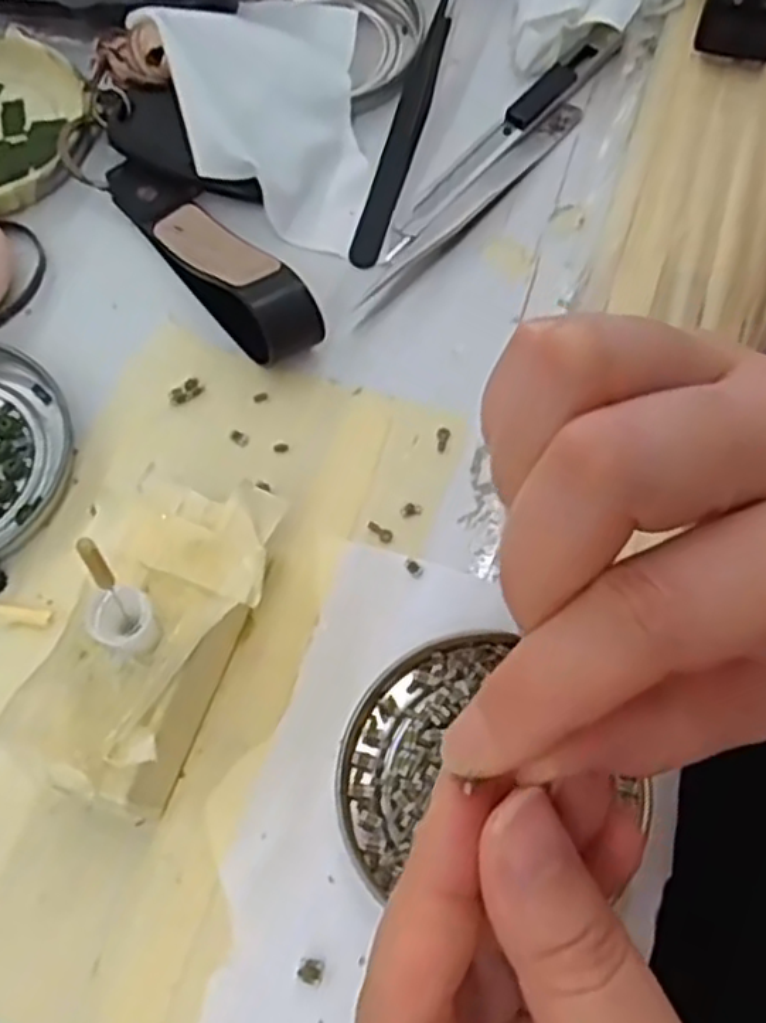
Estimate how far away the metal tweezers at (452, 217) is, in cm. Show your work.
Edge pixels: (352, 314), (578, 108)
Actual size parallel to the image plane ≈ 10.8 cm
Size in pixels = √((578 − 352)² + (314 − 108)²) = 306 px
Focal length ≈ 890 px
Distance from the camera = focal length × actual size / size in pixels = 890 × 10.8 / 306 = 31.4 cm
